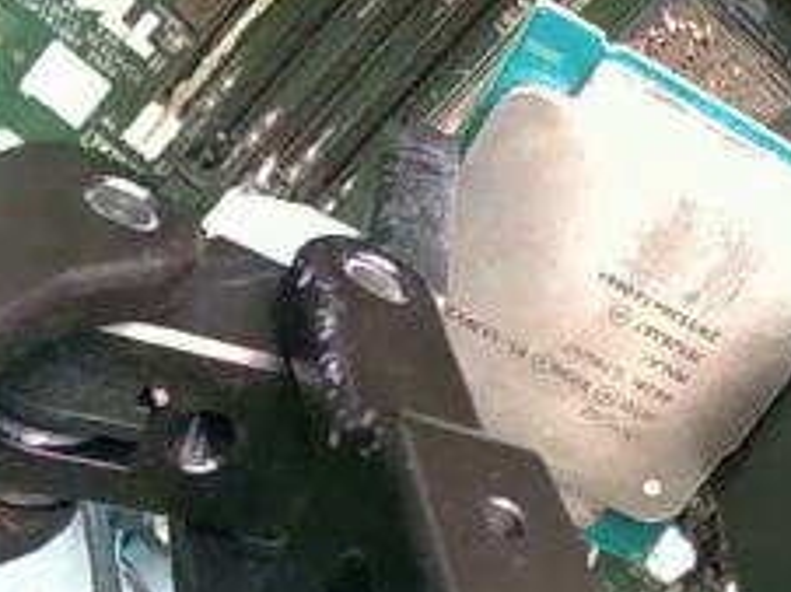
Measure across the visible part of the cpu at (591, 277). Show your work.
Real size ≈ 4.1 cm
Opposite edges: (453, 195), (777, 389)
Apparent size = sqrt((777 - 453)^2 + (389 - 195)^2) = 378 px
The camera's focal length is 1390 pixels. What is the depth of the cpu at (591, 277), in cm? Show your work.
Depth = focal length * real size / apparent size = 1390 * 4.1 / 378 = 15.1 cm
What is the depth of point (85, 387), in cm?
10.0
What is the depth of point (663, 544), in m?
0.292
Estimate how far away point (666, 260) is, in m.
0.143
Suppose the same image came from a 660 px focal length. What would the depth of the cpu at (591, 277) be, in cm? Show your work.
Depth = focal length * real size / apparent size = 660 * 4.1 / 378 = 7.2 cm
